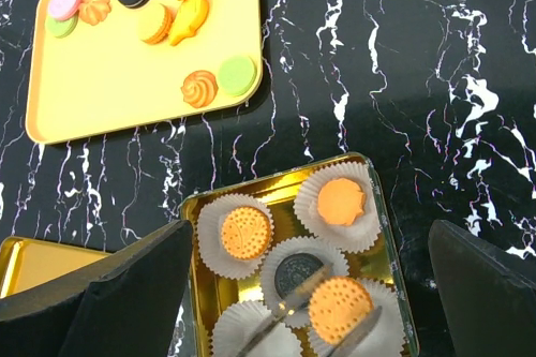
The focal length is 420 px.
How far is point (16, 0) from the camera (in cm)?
57.4
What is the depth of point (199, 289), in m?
0.361
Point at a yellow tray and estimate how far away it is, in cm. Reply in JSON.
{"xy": [99, 80], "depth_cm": 49.4}
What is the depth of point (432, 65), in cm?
38.5
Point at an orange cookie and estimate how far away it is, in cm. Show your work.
Pixel: (339, 303)
Edge pixels: (315, 328), (360, 283)
Size in the image = sqrt((360 - 315)^2 + (328 - 283)^2) = 64 px
True size ≈ 4.5 cm
Depth = focal length * true size / size in the image = 420 * 4.5 / 64 = 29.5 cm
